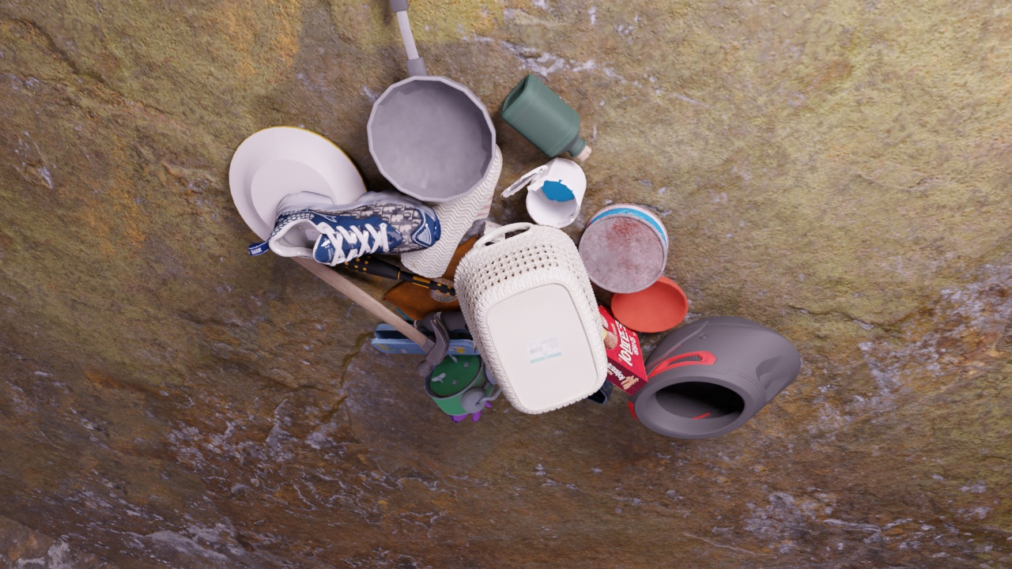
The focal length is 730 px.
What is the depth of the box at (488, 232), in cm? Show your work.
Edge pixels: (498, 224), (476, 349)
Actual span ≈ 19.3 cm
Apparent span = √((498 - 476)² + (349 - 224)²) = 127 px
Distance from the camera = focal length · actual span / apparent span = 730 · 19.3 / 127 = 110.9 cm
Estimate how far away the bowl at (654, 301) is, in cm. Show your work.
Edge pixels: (617, 320), (685, 294)
Actual span ≈ 11.8 cm
Apparent span = √((685 - 617)² + (320 - 294)²) = 73 px
Distance from the camera = focal length · actual span / apparent span = 730 · 11.8 / 73 = 118.0 cm
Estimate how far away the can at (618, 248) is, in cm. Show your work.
Edge pixels: (578, 248), (668, 248)
Actual span ≈ 13.4 cm
Apparent span = 668 - 578 = 90 px
Distance from the camera = focal length · actual span / apparent span = 730 · 13.4 / 90 = 108.7 cm
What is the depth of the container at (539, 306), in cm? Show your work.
Edge pixels: (498, 226), (570, 405)
Actual span ≈ 26.2 cm
Apparent span = √((570 - 498)² + (405 - 226)²) = 193 px
Distance from the camera = focal length · actual span / apparent span = 730 · 26.2 / 193 = 99.1 cm
